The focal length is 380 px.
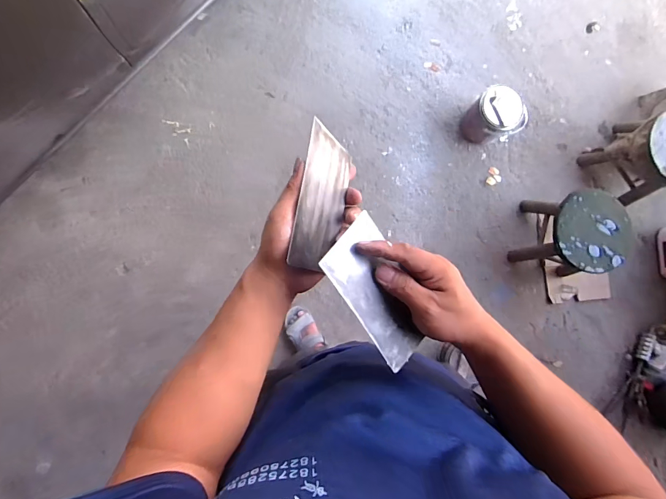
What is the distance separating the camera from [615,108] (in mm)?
1554

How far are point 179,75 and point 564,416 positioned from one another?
1.480m

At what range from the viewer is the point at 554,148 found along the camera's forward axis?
1493mm

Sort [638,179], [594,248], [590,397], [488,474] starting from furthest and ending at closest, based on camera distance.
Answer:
[590,397] → [638,179] → [594,248] → [488,474]

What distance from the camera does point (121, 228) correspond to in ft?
4.196

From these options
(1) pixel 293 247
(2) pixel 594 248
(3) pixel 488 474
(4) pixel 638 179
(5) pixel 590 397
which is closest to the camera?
(3) pixel 488 474

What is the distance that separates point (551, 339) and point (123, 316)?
1.574 meters

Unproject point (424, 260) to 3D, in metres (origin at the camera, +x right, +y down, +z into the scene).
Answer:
(0.081, 0.010, 0.334)

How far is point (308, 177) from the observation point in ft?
1.141

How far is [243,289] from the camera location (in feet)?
1.190

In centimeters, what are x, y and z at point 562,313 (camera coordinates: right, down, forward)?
(90.3, 25.2, 147.5)

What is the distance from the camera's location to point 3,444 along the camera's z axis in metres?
1.206

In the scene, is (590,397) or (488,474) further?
(590,397)

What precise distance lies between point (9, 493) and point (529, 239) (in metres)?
1.964

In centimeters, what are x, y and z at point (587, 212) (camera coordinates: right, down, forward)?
(81.9, -11.8, 120.6)

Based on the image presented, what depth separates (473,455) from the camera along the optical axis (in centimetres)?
29.5

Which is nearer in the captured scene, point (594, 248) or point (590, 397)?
point (594, 248)

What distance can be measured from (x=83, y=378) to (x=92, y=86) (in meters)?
0.906

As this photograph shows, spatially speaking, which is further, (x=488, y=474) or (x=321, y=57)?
(x=321, y=57)

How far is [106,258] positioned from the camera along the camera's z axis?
1.270 meters

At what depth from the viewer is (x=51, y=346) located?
1.236m

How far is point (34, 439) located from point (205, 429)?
1295mm

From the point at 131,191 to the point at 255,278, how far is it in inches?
44.80
